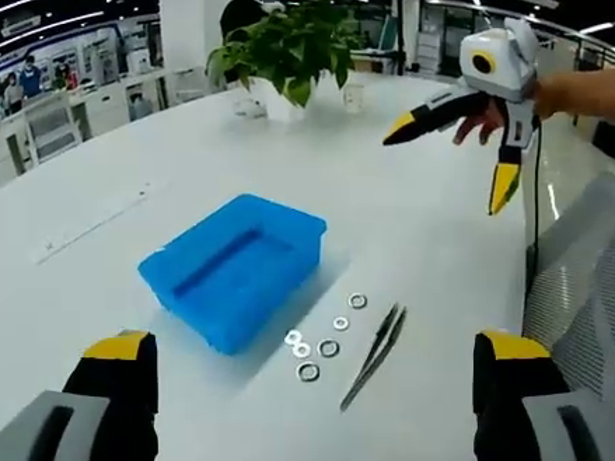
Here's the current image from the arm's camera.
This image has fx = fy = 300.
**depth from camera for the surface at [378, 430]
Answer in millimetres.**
182 millimetres

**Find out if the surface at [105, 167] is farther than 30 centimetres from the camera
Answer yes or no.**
yes

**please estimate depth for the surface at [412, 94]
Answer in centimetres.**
110.0 centimetres

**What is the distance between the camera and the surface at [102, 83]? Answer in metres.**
2.318 metres

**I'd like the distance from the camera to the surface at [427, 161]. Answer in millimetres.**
550 millimetres

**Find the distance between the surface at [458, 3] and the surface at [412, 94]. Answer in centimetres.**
536.3 centimetres

